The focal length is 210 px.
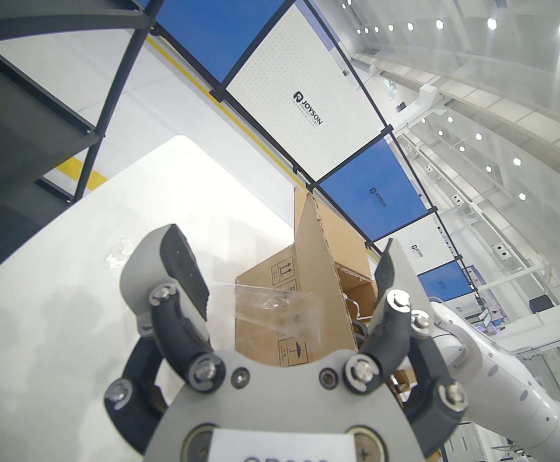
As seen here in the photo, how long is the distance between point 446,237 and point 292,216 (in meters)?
2.907

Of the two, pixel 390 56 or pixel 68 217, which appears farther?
pixel 390 56

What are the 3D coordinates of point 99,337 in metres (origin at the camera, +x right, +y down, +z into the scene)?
(-0.218, 0.126, 0.234)

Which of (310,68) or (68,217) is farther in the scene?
(310,68)

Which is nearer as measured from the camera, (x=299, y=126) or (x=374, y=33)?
(x=299, y=126)

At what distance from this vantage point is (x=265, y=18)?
1.698 m

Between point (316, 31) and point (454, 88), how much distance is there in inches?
186.42

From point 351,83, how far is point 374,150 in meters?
0.795

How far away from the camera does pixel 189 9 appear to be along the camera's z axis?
1.672m

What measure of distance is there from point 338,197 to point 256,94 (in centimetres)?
166.1

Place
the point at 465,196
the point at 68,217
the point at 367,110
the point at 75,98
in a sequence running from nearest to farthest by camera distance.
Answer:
the point at 68,217 < the point at 75,98 < the point at 367,110 < the point at 465,196

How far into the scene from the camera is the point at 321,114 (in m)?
2.246

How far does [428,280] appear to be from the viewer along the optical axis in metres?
3.973

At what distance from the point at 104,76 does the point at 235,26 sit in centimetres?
122.0

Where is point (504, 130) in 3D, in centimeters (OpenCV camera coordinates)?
(460.7, -213.3, 393.2)

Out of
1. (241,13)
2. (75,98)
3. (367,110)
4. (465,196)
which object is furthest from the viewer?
(465,196)

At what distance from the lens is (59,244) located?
0.805ft

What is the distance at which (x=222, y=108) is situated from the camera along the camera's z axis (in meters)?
2.193

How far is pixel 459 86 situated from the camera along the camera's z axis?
4.355m

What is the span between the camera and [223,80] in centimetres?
206.8

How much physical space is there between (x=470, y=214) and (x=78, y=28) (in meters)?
6.732

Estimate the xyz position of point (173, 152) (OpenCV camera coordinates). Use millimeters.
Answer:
(-250, -184, 470)

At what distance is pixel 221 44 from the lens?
1857 millimetres
